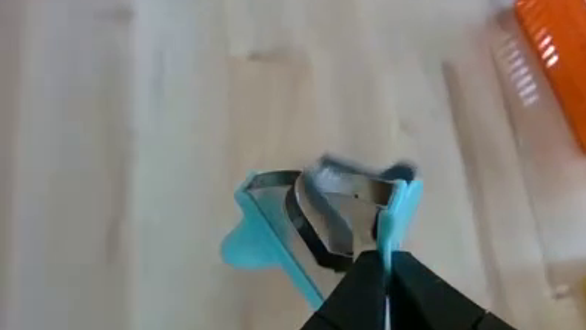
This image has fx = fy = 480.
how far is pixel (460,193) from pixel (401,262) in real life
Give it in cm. That's roughly 18.3 cm.
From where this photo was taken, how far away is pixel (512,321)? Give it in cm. The camera is 24.2 cm from pixel (512,321).
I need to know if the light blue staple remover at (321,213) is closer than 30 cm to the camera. yes
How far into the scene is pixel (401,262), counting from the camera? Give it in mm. Roughly 97 mm from the viewpoint.
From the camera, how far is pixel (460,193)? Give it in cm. It's about 26.4 cm away.
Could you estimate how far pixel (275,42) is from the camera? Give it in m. Looks like 0.268 m.
